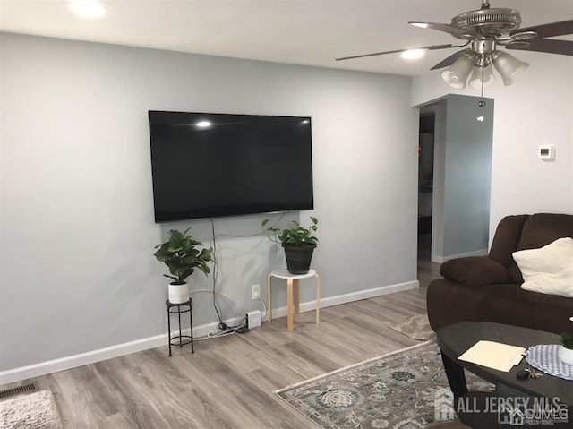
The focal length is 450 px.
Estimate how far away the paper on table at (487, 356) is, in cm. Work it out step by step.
Endpoints: (465, 351), (520, 362)
True span ≈ 26.6 cm
Span in pixels = √((520 - 465)² + (362 - 351)²) = 56 px
Distance from the camera = focal length · true span / span in pixels = 450 · 26.6 / 56 = 213.8 cm
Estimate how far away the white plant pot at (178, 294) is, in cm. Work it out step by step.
Endpoints: (168, 293), (189, 293)
True span ≈ 16.3 cm
Span in pixels = 189 - 168 = 21 px
Distance from the camera = focal length · true span / span in pixels = 450 · 16.3 / 21 = 349.3 cm
